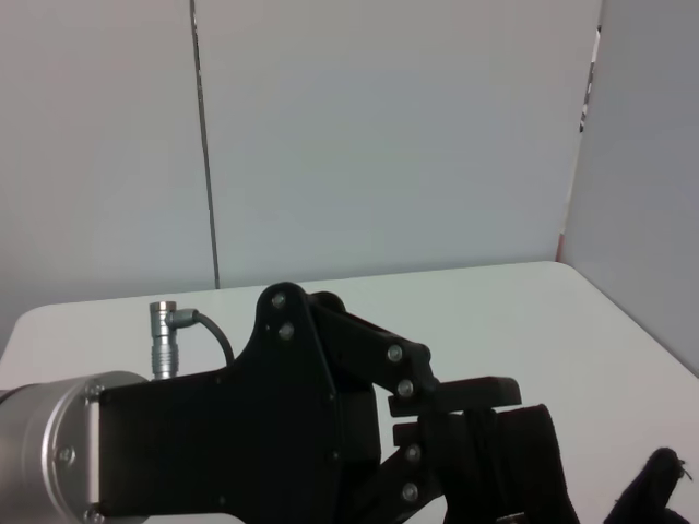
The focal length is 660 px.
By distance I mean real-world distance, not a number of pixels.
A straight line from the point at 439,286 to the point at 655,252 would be 21.2 cm long.
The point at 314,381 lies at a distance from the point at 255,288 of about 55.6 cm.
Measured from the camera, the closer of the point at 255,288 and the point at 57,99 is the point at 57,99.
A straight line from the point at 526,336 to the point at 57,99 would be 47.4 cm long.
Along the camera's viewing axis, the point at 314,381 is 15.5 cm out.
